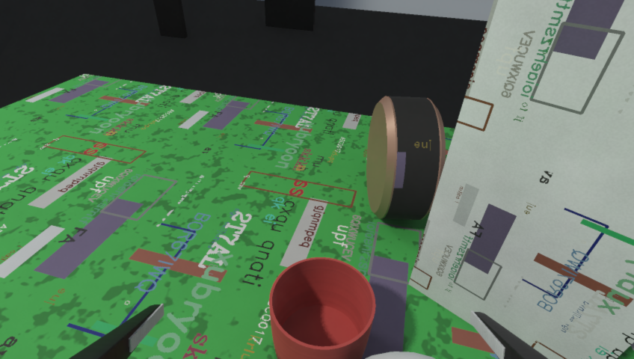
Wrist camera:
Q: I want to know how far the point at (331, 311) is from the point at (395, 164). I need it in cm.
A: 9.0 cm.
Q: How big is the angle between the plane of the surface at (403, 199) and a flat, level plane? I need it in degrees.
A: 86°.
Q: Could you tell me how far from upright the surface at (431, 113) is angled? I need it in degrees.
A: 74°.
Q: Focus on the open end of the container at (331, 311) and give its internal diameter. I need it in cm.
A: 4.3 cm.
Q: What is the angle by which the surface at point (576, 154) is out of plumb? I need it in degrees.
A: 0°.
